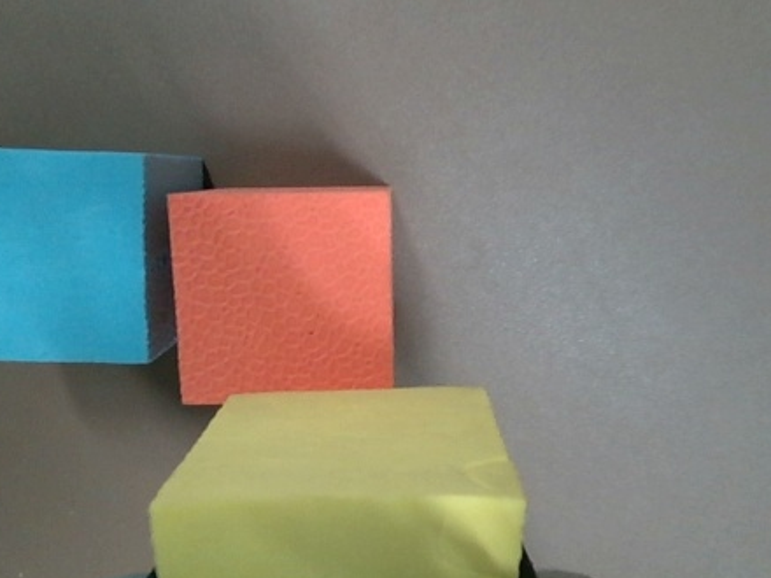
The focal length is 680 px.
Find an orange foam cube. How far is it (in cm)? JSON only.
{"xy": [282, 296], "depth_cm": 18.4}
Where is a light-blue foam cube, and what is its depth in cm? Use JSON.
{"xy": [35, 253], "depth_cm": 18.1}
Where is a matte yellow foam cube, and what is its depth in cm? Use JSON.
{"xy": [342, 550], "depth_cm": 11.6}
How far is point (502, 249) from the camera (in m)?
0.24
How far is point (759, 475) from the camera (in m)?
0.26
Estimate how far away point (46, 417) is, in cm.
24.9
